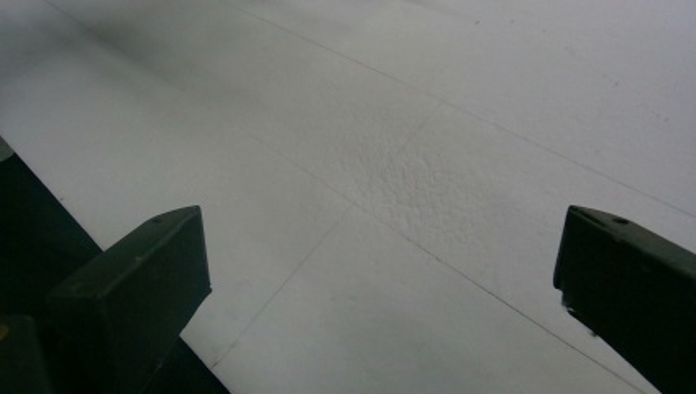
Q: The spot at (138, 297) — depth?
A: 67 millimeters
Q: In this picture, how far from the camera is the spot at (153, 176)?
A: 229 millimeters
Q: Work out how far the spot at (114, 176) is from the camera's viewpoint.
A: 233 millimeters
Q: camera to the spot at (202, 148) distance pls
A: 236 millimeters
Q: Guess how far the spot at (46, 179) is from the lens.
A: 238 millimeters
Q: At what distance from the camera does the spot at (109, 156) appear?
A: 242 millimeters
